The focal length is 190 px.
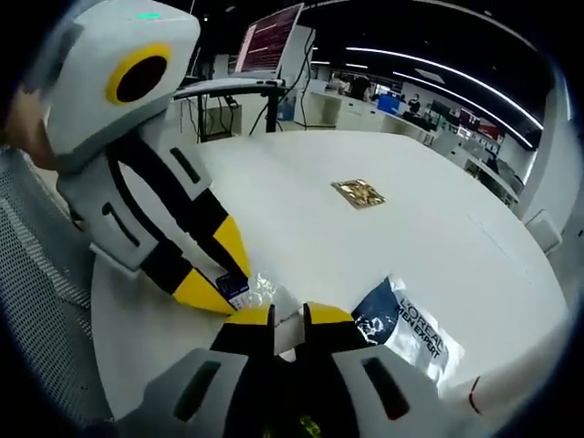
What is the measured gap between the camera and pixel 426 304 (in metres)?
0.135

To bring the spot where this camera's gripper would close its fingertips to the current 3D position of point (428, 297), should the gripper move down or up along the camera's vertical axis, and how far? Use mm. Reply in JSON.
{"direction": "down", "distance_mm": 20}

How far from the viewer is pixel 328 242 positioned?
0.616ft

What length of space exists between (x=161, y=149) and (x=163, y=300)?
11.1 cm

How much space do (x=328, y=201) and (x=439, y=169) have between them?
52.8 centimetres

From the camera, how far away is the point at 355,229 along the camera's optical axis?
0.206 meters

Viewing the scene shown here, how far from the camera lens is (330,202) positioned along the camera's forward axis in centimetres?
24.2

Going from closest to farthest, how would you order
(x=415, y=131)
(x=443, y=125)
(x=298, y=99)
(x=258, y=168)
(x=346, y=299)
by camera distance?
(x=346, y=299) → (x=258, y=168) → (x=415, y=131) → (x=298, y=99) → (x=443, y=125)

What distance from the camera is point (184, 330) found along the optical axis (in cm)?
10.5

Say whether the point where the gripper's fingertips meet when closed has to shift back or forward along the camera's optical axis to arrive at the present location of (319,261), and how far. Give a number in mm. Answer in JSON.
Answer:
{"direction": "forward", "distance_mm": 41}

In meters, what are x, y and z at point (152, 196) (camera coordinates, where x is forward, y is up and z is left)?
(0.212, 0.031, 0.183)

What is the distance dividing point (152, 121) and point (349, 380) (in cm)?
14.8

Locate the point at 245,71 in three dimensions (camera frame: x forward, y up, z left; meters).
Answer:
(0.478, 0.480, 0.139)

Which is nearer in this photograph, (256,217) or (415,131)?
(256,217)

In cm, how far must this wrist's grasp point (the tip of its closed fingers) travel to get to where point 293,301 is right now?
1.3

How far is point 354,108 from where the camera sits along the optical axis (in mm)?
2288

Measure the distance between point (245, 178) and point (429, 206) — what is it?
0.308 m

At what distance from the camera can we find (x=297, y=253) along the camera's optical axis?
0.173 metres

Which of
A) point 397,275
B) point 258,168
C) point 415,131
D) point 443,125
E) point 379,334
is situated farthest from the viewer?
point 443,125

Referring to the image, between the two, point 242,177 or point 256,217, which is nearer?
point 256,217

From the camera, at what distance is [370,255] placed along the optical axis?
0.586 ft

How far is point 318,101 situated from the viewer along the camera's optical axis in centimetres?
305.9

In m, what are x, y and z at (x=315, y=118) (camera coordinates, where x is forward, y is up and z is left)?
(3.293, 1.937, -0.498)

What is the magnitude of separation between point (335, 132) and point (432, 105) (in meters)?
5.483

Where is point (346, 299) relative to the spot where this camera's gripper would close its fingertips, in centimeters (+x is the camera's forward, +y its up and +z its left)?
(1.3, -0.8, -3.4)

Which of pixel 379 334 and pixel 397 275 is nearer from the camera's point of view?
pixel 379 334

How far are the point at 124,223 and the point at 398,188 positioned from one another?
0.366 metres
